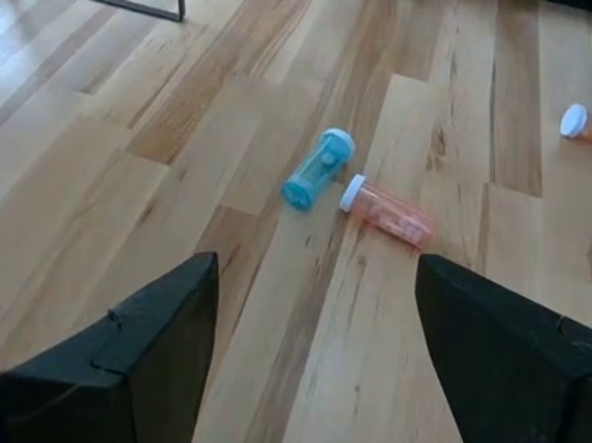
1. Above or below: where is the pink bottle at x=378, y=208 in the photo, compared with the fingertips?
Above.
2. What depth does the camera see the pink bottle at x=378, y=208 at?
Around 32.6 centimetres.
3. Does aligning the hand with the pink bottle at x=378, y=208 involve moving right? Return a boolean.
True
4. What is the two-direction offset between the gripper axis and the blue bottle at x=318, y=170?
1.4 centimetres to the right, then 4.8 centimetres down.
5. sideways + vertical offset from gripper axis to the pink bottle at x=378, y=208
5.3 centimetres to the right, then 6.6 centimetres down.
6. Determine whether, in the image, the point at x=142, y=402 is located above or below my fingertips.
Below.
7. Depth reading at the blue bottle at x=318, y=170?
Around 34.5 centimetres.
